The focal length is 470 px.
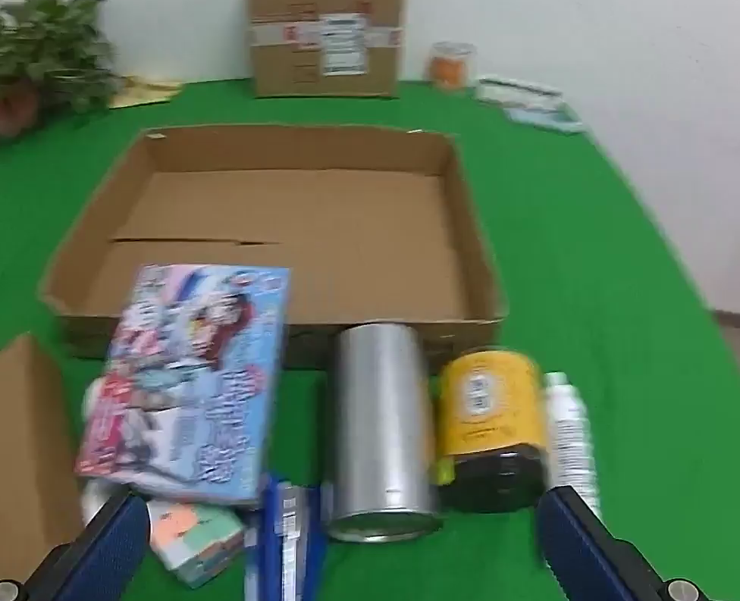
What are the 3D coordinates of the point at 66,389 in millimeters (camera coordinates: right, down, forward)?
(-317, 88, 408)

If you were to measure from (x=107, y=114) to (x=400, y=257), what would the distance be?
70.5 cm

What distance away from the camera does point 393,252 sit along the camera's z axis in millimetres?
567

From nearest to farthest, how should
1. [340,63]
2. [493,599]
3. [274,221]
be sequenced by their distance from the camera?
1. [493,599]
2. [274,221]
3. [340,63]

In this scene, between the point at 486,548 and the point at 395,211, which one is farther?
the point at 395,211

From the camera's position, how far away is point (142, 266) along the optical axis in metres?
0.53

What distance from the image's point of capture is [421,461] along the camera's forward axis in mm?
325

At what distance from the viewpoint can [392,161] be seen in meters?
0.66

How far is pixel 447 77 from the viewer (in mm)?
907

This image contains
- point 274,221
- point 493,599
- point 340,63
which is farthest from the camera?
point 340,63

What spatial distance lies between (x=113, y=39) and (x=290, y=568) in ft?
3.41

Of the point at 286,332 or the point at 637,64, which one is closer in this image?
the point at 286,332

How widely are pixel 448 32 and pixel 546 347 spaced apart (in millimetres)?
723

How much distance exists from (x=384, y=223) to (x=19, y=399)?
469mm

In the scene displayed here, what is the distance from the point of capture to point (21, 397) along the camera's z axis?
324 millimetres

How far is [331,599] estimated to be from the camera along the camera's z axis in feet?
1.03

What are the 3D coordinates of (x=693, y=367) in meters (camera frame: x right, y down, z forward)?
(0.424, 0.075, 0.500)

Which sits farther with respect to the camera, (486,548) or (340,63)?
(340,63)

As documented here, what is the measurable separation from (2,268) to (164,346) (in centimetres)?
39.7

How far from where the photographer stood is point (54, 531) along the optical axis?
0.26 meters

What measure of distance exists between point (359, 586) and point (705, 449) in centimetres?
41.9

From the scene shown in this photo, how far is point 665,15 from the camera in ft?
2.59

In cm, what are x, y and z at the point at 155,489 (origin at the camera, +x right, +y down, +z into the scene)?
(-15.3, 13.4, 29.0)
